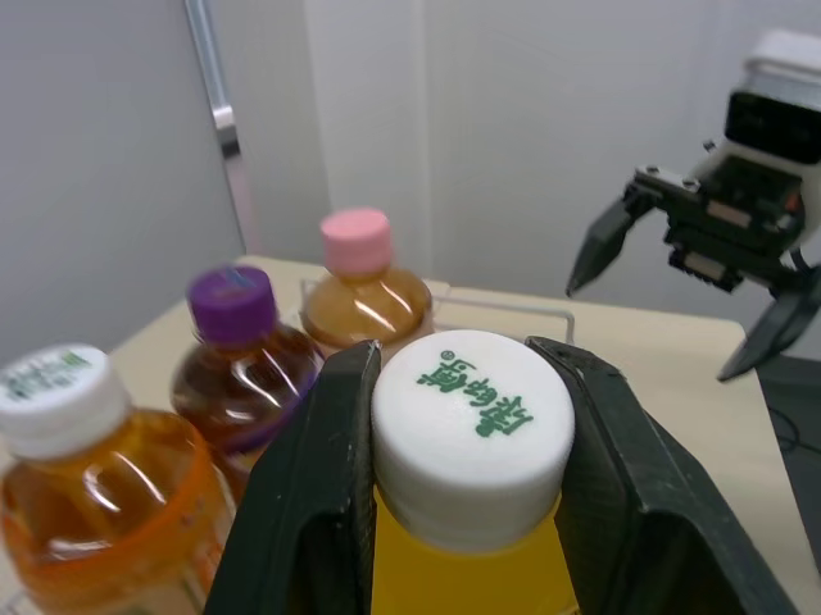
> Width of the white cap at (475,422) please. Use a full sentence.
To grasp the white cap at (475,422), the gripper must open about 1.1 in.
> Which of the two, the brown bottle at (244,381) or the white cap at (475,422), is further from the camera? Use a full sentence.
Depth comparison of the brown bottle at (244,381) and the white cap at (475,422): the farther is the brown bottle.
